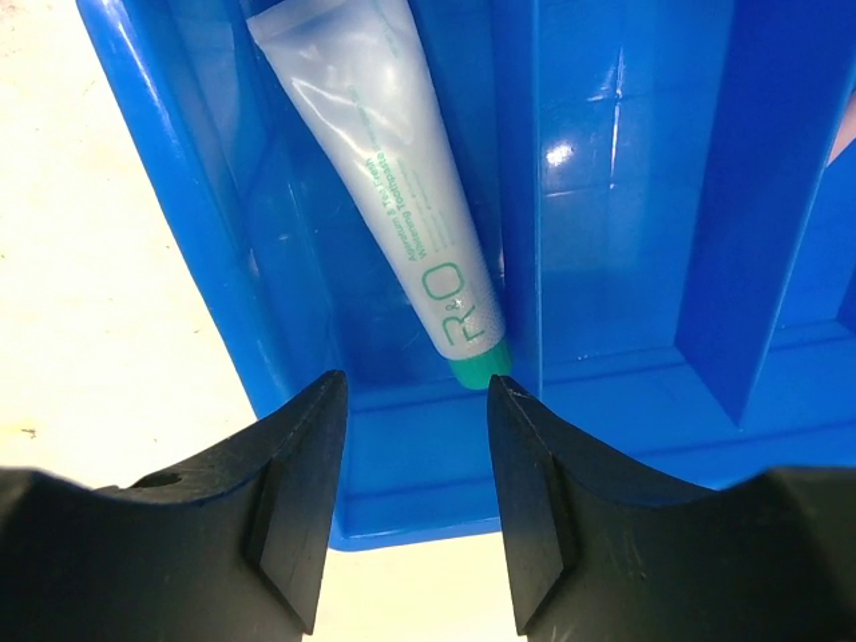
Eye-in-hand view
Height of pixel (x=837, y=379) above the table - 4 centimeters
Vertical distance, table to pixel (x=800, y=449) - 8 centimeters
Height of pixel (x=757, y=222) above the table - 4 centimeters
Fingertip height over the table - 9 centimeters
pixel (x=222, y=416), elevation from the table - 0 centimeters
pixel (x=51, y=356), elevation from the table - 0 centimeters
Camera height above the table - 20 centimeters
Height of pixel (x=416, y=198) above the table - 3 centimeters
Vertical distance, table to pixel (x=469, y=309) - 3 centimeters
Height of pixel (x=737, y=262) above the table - 3 centimeters
